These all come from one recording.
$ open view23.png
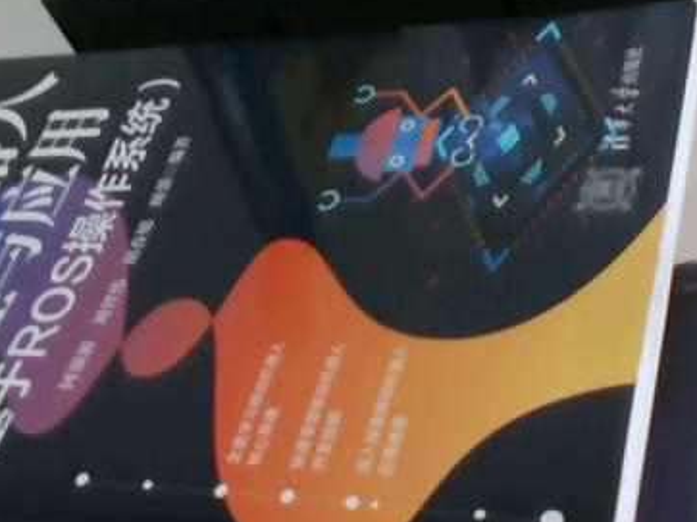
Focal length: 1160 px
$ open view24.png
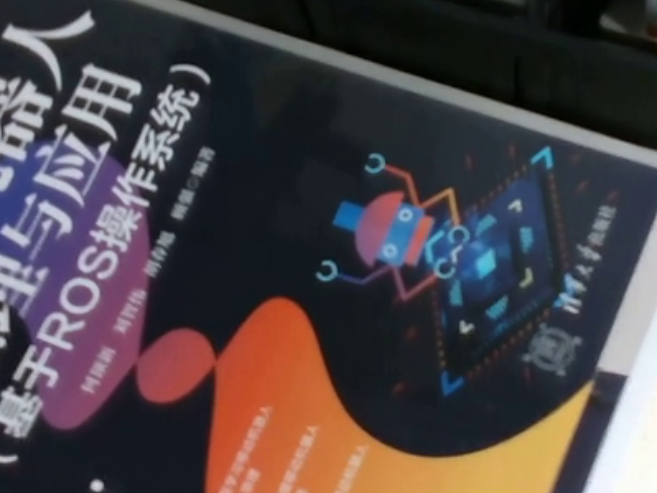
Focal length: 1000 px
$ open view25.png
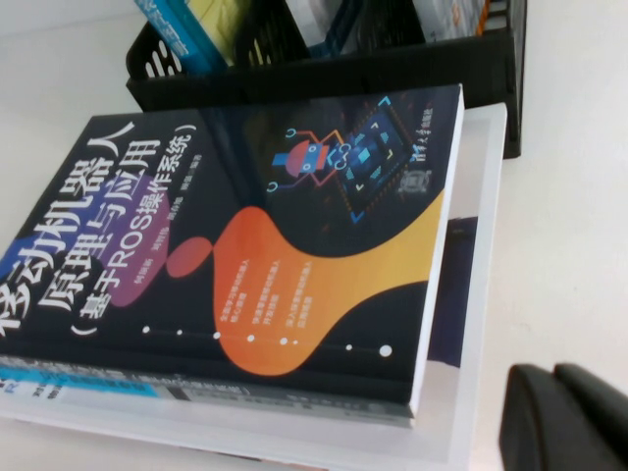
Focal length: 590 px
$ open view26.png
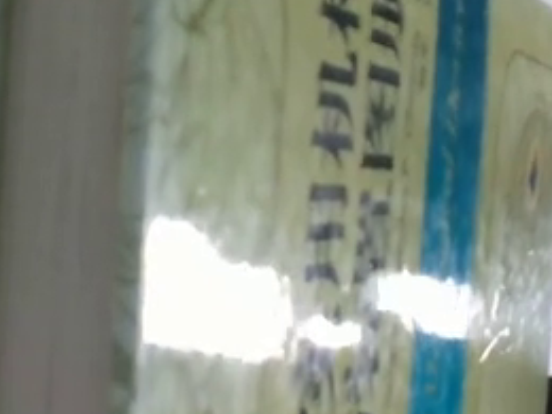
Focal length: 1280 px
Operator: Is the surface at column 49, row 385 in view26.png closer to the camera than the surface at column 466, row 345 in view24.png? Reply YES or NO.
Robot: YES
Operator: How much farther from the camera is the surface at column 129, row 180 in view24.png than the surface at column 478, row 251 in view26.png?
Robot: 0.047 m
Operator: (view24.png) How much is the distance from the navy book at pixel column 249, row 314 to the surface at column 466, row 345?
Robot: ~0.069 m
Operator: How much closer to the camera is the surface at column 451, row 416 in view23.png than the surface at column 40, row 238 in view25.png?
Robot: 0.089 m
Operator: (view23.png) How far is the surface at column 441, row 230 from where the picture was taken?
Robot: ~0.289 m
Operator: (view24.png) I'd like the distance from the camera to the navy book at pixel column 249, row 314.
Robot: ~0.315 m
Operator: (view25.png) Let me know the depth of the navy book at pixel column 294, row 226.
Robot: ~0.287 m
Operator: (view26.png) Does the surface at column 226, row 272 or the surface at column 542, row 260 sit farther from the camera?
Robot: the surface at column 542, row 260
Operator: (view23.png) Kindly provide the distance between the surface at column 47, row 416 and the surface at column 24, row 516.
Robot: ~0.028 m
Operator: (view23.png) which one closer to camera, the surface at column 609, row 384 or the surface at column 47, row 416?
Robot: the surface at column 609, row 384
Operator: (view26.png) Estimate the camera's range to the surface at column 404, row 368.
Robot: ~0.246 m
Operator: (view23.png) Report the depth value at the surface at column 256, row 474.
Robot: ~0.260 m
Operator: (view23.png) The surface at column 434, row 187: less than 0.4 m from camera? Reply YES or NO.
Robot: YES
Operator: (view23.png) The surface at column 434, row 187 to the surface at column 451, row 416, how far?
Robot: ~0.071 m
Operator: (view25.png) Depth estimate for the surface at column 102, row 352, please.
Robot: ~0.277 m
